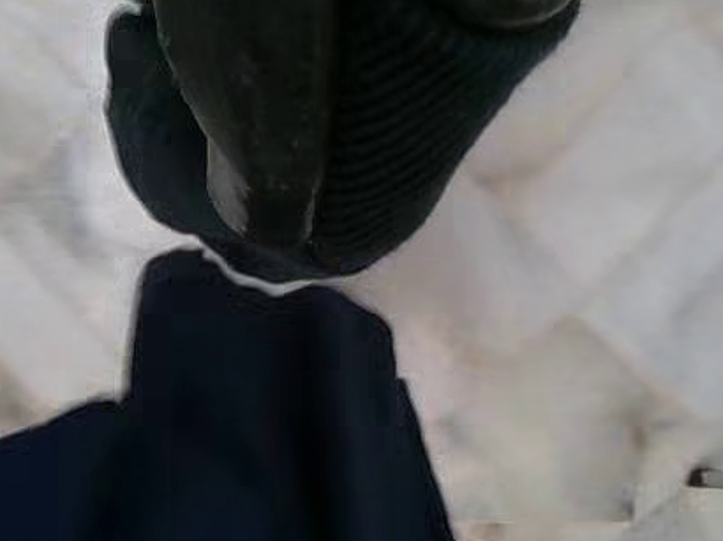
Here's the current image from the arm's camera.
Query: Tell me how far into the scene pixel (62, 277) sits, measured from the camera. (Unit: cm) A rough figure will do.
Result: 76 cm
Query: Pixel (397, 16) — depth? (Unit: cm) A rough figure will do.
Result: 7 cm
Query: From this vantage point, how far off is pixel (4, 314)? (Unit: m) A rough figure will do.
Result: 0.77 m
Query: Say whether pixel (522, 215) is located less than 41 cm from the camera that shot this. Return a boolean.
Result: false
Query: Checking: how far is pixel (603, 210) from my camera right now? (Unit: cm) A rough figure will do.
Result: 83 cm
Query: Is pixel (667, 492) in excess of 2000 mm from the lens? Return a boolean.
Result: false
